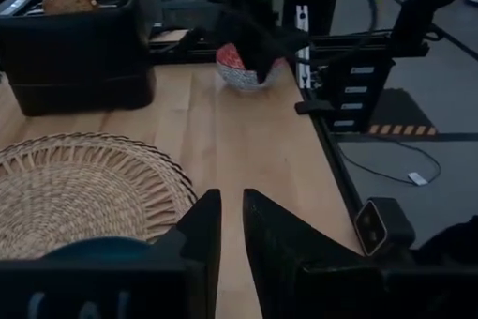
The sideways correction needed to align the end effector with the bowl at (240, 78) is 43 mm to the right.
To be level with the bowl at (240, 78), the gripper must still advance 429 mm.
